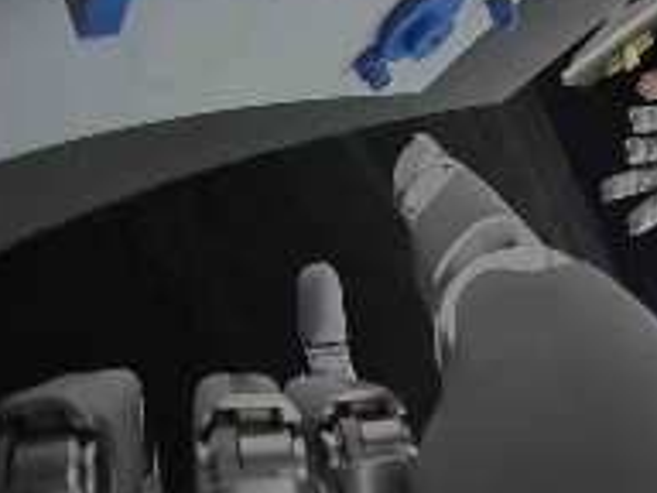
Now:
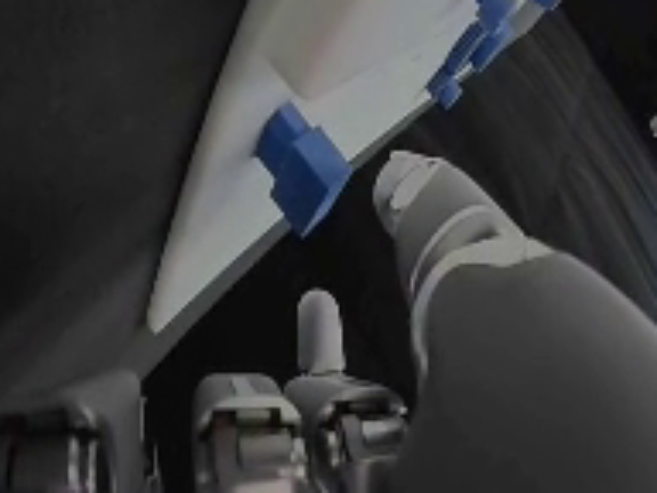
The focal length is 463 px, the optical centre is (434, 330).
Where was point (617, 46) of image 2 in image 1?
[596, 158]
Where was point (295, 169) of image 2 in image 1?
out of view
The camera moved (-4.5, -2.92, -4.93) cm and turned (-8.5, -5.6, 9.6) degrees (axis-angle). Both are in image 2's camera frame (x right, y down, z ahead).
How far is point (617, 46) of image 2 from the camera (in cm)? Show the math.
In image 1: (596, 158)
Lens distortion: too large to triangulate
Depth ≈ 255.8 cm
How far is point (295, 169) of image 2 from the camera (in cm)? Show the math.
In image 1: out of view, so can't triangulate
Depth ≈ 12.0 cm
